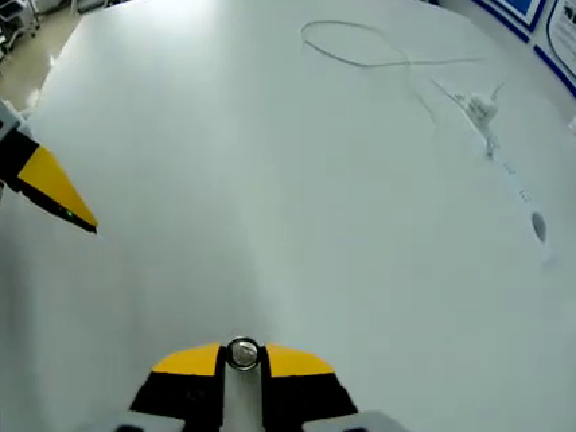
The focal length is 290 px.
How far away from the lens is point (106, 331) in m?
0.154

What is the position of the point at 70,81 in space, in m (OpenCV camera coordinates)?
(-0.291, -0.189, 0.272)

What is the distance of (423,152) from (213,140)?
21.2 cm

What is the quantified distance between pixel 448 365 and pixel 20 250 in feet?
1.214

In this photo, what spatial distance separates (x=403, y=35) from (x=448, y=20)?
0.370 metres

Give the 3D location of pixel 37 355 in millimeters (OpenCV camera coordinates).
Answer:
(-183, 110, 130)

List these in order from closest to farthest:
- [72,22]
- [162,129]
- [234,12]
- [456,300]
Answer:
1. [456,300]
2. [162,129]
3. [234,12]
4. [72,22]

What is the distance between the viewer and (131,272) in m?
0.177

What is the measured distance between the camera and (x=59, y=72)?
283 millimetres

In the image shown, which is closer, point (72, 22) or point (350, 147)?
point (350, 147)

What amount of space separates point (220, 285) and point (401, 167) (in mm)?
195

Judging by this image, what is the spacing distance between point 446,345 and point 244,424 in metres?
0.158

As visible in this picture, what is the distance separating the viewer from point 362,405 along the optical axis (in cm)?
15.6

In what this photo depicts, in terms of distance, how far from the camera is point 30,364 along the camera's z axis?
125mm

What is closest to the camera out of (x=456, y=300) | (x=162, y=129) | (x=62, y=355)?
(x=62, y=355)

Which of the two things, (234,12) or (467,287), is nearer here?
(467,287)

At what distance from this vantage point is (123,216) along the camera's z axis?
0.196 meters

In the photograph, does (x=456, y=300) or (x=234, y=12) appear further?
(x=234, y=12)

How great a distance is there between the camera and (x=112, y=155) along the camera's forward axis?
22.1cm

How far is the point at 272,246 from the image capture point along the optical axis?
202 mm

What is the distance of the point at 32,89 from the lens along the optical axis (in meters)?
1.309

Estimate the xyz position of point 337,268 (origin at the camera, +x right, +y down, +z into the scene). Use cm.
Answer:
(3.6, 3.8, 20.0)

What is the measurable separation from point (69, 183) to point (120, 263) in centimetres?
9.2
